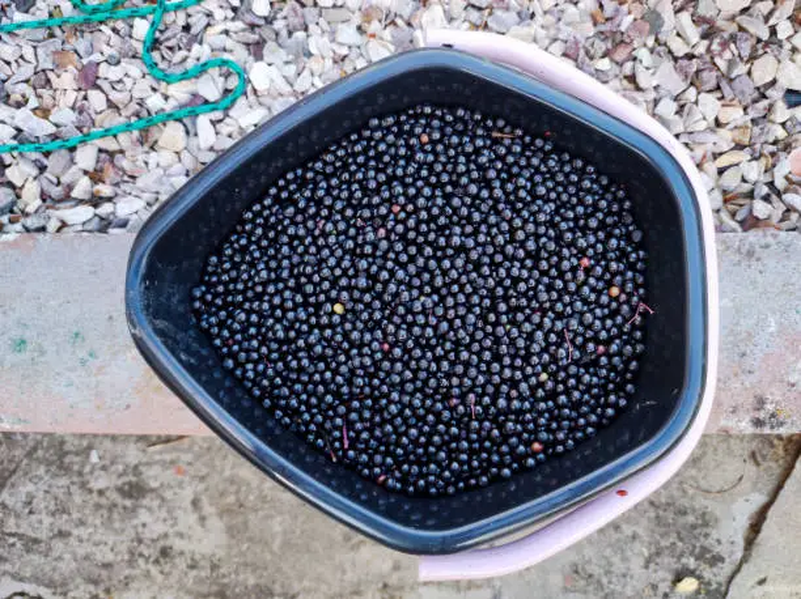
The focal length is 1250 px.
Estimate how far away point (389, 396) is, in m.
0.717
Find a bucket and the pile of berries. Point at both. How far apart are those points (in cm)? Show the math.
Bucket: pixel (529, 492), depth ≈ 69.5 cm
Pile of berries: pixel (432, 301), depth ≈ 71.1 cm
Gap in the image plane ≈ 11.9 cm
Depth gap = 71.1 − 69.5 = 1.6 cm
Distance = √(gap in the image plane² + depth gap²) = √(11.9² + 1.6²) = 12.0 cm
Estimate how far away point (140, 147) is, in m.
0.839
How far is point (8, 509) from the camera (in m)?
0.909
